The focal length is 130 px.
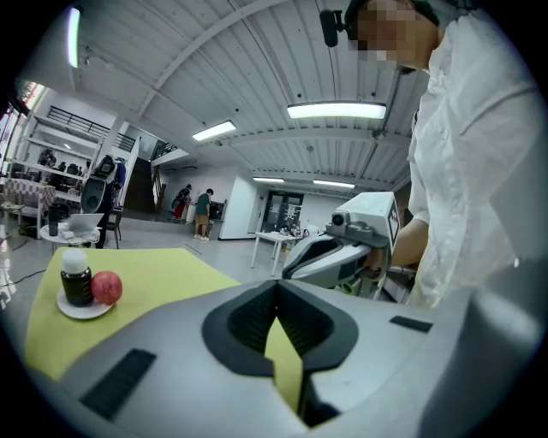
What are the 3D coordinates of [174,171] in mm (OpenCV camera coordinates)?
(-4210, -1959, 4460)

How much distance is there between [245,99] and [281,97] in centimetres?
55.1

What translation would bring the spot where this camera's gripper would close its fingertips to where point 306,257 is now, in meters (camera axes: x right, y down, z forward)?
(0.033, -0.004, 0.047)

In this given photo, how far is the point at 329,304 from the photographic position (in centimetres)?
6.5

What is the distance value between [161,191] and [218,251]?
142.65 inches

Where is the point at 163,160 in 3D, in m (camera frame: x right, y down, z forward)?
(-4.339, -2.252, 3.863)

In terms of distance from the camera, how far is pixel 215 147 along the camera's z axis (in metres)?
2.840

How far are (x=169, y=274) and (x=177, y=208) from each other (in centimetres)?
481.3

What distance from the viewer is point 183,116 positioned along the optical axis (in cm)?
187.7

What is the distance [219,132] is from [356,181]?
3438 mm

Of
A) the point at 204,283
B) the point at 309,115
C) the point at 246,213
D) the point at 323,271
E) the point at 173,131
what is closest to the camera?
the point at 323,271

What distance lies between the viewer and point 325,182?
3.384 m

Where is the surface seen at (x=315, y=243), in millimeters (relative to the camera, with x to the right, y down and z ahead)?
(57, 35, 172)

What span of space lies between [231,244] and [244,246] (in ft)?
1.303

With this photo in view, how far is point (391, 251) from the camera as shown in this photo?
131 mm

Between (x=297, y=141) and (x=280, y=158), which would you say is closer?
(x=297, y=141)

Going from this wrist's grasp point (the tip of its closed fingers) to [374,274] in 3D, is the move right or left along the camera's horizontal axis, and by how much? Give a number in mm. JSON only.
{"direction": "right", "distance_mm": 127}

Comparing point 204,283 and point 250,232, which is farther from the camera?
point 250,232

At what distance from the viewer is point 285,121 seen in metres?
1.885

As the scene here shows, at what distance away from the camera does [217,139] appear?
2.679 metres

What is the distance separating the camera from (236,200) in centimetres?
401.4

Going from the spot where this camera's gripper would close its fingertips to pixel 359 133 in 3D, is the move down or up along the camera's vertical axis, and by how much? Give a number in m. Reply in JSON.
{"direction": "up", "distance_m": 1.353}

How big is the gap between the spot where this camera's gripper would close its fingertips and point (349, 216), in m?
0.136

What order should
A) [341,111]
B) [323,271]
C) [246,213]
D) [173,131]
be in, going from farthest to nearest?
[246,213] > [173,131] > [341,111] > [323,271]

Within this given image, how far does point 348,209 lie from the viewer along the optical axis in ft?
0.616

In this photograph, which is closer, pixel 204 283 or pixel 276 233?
pixel 204 283

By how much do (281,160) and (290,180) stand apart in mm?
1025
